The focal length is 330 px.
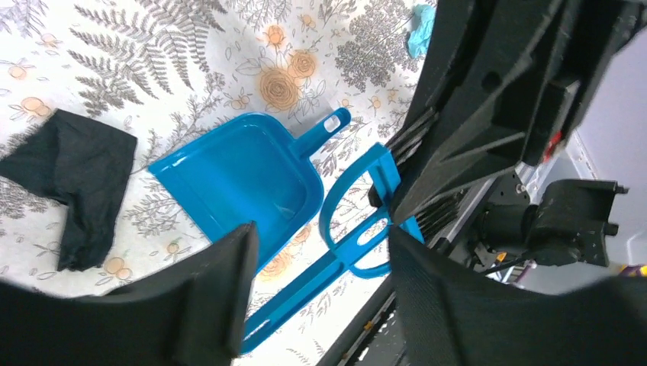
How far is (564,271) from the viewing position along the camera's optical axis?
0.540 m

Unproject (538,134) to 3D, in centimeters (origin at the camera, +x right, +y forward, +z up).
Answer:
(10.5, 16.0, 2.6)

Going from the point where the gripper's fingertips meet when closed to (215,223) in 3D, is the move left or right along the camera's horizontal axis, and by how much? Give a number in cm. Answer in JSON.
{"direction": "left", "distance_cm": 9.4}

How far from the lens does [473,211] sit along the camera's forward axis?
17.48 inches

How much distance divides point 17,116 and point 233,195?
164mm

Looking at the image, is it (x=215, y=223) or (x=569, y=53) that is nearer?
(x=569, y=53)

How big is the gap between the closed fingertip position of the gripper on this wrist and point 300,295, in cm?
5.2

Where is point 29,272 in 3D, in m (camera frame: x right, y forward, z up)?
(-0.209, 0.230, -0.061)

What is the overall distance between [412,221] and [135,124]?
0.233m

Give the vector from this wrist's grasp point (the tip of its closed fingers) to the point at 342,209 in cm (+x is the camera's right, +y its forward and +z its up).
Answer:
(2.1, 20.6, -0.6)

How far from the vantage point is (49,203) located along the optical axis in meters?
0.238

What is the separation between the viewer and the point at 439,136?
0.494ft

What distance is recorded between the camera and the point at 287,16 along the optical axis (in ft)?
1.127

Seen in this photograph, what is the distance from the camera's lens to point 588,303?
3.9 cm

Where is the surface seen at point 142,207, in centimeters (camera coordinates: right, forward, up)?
(-14.9, 26.6, -1.7)

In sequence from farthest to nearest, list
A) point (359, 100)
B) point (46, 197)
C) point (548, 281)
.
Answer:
1. point (548, 281)
2. point (359, 100)
3. point (46, 197)

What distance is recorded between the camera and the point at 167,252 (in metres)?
0.272

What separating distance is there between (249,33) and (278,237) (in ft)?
0.661

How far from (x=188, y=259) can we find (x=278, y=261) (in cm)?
22.2

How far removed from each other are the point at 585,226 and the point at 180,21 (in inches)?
16.84

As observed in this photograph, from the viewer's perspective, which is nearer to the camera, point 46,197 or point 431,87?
point 431,87

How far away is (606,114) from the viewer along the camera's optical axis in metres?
0.557

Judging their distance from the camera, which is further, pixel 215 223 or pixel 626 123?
pixel 626 123

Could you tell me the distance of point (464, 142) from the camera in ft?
0.523

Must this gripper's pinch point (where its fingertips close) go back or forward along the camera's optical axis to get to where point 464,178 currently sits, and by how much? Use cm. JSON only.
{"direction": "forward", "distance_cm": 2.7}

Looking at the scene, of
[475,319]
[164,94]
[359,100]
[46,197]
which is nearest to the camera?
[475,319]

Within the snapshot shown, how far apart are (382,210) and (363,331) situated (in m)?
0.236
